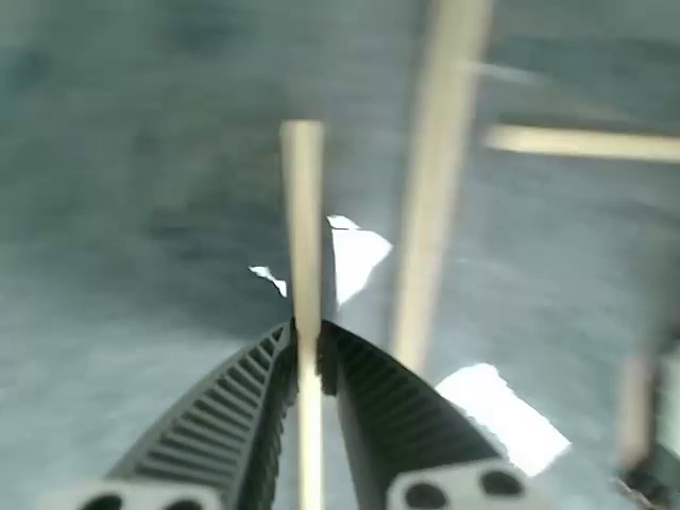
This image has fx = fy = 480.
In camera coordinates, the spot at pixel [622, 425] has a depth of eighteen centimetres.
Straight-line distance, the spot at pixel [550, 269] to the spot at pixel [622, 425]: eight centimetres.
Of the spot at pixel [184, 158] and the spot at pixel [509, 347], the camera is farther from the spot at pixel [509, 347].
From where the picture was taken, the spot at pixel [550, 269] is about fourteen centimetres away.
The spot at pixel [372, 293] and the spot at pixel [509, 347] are five centimetres apart.
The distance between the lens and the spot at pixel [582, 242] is fourteen centimetres.
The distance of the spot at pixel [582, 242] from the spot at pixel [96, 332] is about thirteen centimetres.
